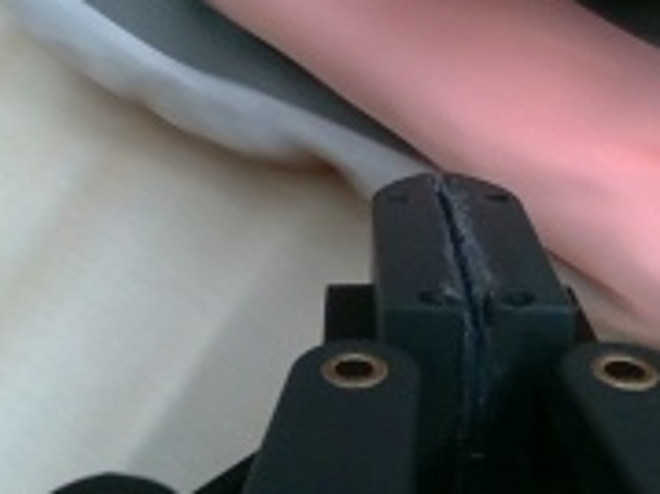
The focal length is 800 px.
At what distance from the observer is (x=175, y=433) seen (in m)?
0.140

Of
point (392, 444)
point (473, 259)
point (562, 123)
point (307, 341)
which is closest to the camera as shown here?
point (392, 444)

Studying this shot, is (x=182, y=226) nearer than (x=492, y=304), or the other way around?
(x=492, y=304)

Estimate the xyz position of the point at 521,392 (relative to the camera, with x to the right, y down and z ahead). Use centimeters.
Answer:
(1.9, 1.4, 7.9)

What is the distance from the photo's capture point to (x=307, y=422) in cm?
6.7

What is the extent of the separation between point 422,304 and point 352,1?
6.3 centimetres

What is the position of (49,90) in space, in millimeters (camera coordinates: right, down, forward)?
(-58, -33, 167)

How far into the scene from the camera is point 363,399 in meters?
0.070

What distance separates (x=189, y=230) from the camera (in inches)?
6.09

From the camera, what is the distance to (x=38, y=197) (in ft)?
0.518

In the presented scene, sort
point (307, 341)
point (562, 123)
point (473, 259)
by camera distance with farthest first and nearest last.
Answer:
point (307, 341)
point (562, 123)
point (473, 259)

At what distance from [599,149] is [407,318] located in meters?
0.055

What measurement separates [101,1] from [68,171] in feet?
0.116

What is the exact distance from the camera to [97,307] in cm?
14.9

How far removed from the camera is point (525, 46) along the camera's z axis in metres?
0.128

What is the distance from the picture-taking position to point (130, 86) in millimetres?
150

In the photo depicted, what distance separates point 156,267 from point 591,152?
8.1cm

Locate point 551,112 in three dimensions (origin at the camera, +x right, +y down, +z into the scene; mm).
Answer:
(34, -21, 120)

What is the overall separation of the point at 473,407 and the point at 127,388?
81 millimetres

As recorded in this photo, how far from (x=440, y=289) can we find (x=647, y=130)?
60 mm

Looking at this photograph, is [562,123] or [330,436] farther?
[562,123]

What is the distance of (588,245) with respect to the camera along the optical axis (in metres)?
0.113
